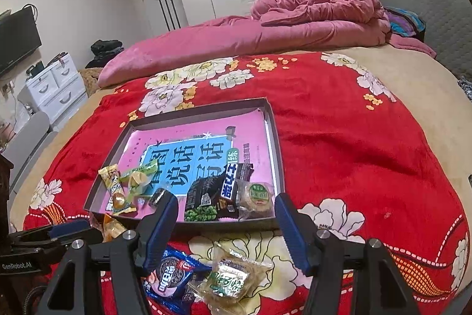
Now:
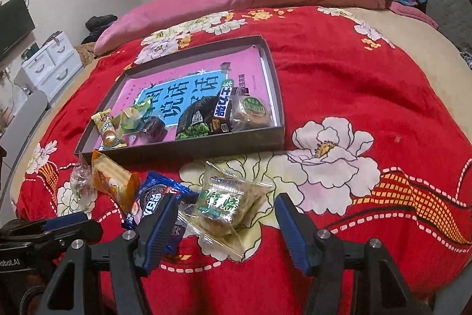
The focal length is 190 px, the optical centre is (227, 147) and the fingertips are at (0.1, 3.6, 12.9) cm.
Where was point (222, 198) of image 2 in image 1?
[230, 280]
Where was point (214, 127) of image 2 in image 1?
[221, 206]
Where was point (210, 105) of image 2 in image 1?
[217, 184]
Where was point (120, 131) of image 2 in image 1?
[130, 196]
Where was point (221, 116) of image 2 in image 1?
[227, 197]
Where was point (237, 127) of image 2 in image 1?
[242, 216]
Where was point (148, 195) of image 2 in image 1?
[162, 267]
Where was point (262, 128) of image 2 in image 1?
[265, 217]
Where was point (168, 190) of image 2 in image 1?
[181, 264]
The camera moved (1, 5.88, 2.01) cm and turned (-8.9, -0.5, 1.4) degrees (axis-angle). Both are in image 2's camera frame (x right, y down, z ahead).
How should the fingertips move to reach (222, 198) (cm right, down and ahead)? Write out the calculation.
Same point in image 1: (230, 280)
Lens distortion: too large to triangulate
Depth ≈ 13.9 cm
Right of the camera = (x - centre x) * depth / focal length = (222 - 227) * 13.9 / 190 = -0.4 cm
Down from the camera = (y - centre y) * depth / focal length = (198 - 147) * 13.9 / 190 = 3.7 cm
From the fingertips = (right, down, depth) - fingertips = (-0.4, 3.7, 13.9) - (0.1, 3.6, 12.9) = (-0.5, 0.1, 1.0) cm
Would closing now pinch that exact spot? maybe
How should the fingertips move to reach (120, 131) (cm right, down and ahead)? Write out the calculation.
Same point in image 1: (130, 196)
Lens distortion: too large to triangulate
Depth ≈ 23.4 cm
Right of the camera ≈ -14.9 cm
Down from the camera ≈ -2.3 cm
From the fingertips = (right, down, depth) - fingertips = (-14.9, -2.3, 23.4) - (0.1, 3.6, 12.9) = (-15.0, -5.9, 10.5) cm
Would closing now pinch that exact spot? no
